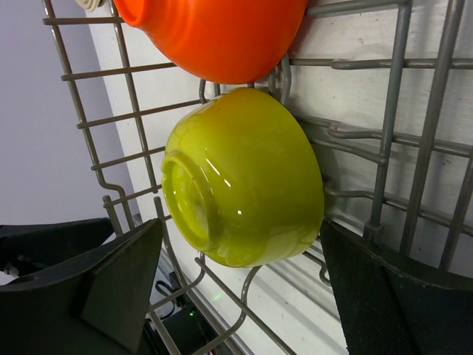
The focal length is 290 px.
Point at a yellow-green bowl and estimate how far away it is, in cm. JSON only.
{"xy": [244, 190], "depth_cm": 13.7}
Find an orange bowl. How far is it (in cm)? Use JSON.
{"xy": [225, 41], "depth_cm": 12.7}
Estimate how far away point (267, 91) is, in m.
0.171
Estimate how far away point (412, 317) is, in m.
0.067
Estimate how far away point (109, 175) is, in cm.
57.5
